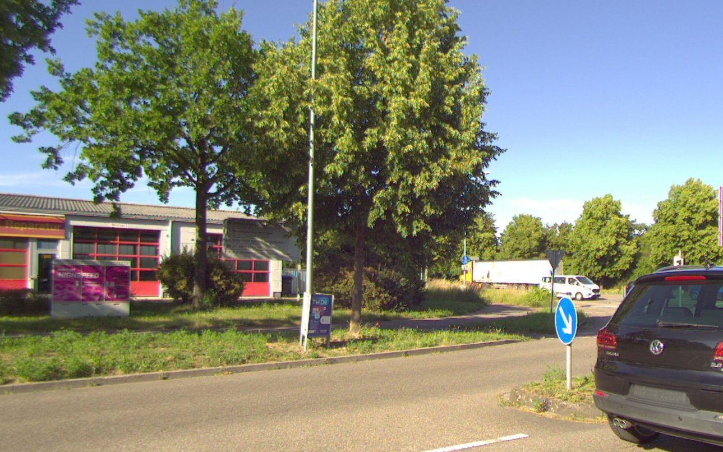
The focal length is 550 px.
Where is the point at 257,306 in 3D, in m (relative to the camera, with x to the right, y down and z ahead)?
(-3.68, 2.77, 20.02)

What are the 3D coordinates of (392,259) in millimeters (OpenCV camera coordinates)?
(1485, 1515, 25489)

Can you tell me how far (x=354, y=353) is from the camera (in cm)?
1133

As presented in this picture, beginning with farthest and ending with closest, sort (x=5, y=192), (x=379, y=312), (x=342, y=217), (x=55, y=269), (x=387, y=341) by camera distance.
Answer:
(x=5, y=192) > (x=379, y=312) > (x=55, y=269) > (x=342, y=217) > (x=387, y=341)

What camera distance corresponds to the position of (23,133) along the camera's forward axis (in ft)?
59.7

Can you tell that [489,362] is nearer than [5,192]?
Yes

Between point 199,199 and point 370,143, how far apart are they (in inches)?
386

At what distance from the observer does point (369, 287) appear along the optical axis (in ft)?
70.8

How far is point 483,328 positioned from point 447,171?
5684 mm

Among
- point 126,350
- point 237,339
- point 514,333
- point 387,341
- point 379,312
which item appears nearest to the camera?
point 126,350

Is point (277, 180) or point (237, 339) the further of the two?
point (277, 180)

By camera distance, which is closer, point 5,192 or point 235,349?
point 235,349

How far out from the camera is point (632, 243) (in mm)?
66128

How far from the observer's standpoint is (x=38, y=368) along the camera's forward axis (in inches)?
346

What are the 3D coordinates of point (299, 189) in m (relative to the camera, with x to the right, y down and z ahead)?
(-1.35, -0.77, 12.49)

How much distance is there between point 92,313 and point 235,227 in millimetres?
7054

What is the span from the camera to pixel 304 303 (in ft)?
37.9

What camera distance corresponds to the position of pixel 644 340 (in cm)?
421

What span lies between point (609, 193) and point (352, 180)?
62.6 meters

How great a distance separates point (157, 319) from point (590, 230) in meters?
61.0

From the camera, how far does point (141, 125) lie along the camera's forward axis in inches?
693

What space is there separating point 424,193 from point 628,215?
245 ft

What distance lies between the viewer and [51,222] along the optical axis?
28.0 metres
